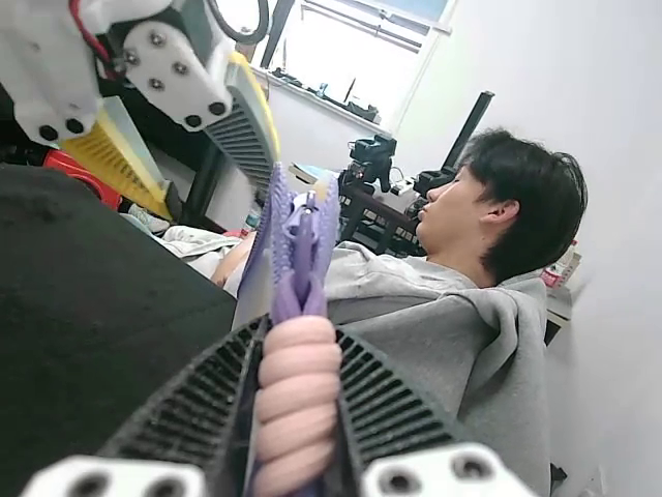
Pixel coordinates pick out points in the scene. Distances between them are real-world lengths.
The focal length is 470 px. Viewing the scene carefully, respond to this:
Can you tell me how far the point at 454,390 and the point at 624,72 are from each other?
1543mm

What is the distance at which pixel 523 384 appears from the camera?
545mm

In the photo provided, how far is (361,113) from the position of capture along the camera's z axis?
203.9 cm

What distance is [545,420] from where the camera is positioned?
0.562 m

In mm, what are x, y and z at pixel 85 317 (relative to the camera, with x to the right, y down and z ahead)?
(-234, 74, 458)

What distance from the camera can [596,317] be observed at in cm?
159.6

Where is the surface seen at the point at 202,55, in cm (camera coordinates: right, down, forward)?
(-4.3, -6.5, 16.4)

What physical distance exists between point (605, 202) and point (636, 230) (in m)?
0.140

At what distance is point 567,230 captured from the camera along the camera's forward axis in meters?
0.633

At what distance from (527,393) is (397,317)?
171mm

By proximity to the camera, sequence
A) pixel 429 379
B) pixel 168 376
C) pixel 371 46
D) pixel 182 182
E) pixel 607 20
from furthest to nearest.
1. pixel 182 182
2. pixel 371 46
3. pixel 607 20
4. pixel 429 379
5. pixel 168 376

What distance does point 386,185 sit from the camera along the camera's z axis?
1324 millimetres

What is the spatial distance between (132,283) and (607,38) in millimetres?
1774

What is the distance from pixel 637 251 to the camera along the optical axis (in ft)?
5.020

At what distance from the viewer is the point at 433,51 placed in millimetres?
1904

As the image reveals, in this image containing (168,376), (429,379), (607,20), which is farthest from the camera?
(607,20)

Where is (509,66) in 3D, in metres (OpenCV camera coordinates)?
(0.695, -0.662, 1.776)

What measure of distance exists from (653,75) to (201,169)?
1.968 metres

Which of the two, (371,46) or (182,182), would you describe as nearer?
(371,46)

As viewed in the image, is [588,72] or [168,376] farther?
[588,72]

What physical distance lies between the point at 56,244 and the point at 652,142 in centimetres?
176.6

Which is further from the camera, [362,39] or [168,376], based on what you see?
[362,39]

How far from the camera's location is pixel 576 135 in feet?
5.525
